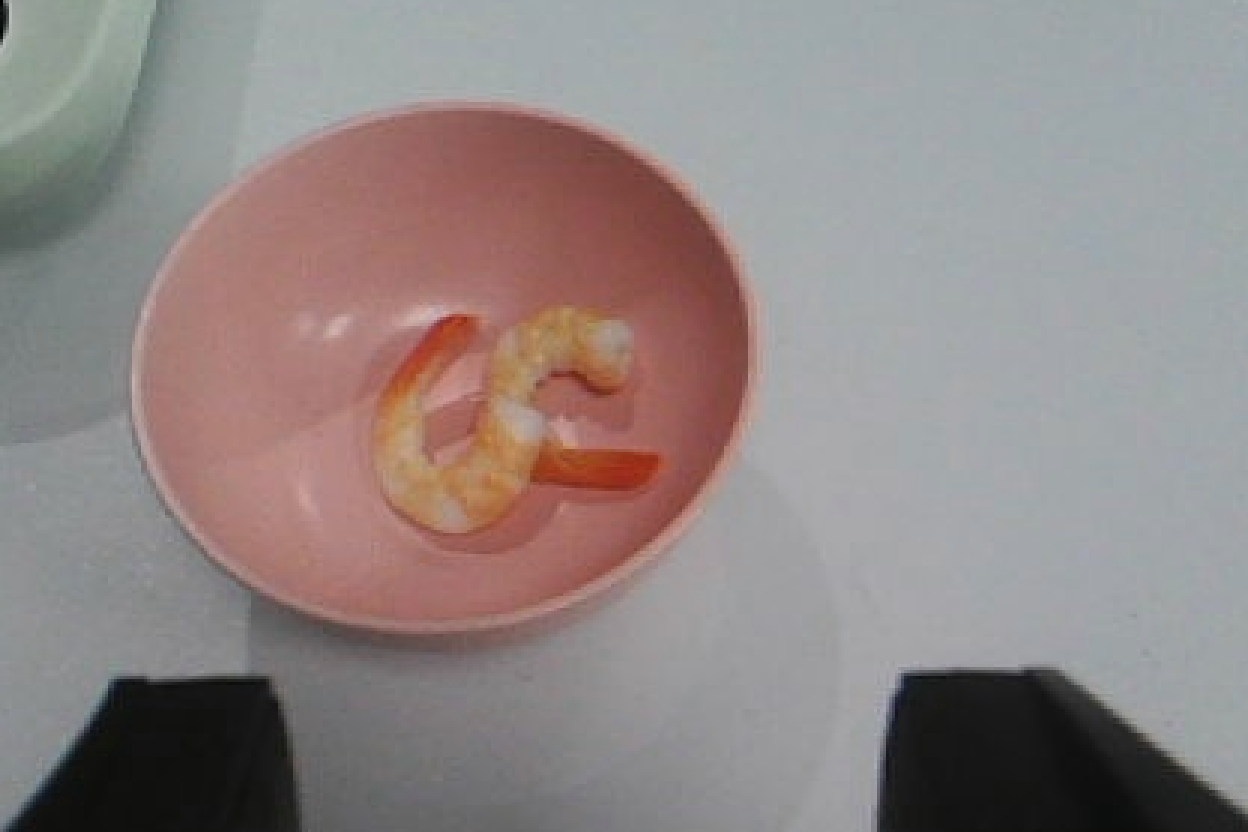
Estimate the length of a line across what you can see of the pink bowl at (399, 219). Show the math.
True span ≈ 13.1 cm
Opposite edges: (133, 371), (755, 371)
Span in the image = 755 − 133 = 622 px
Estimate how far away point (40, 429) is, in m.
0.377
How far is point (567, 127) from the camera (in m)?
0.345
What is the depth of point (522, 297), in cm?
36.9
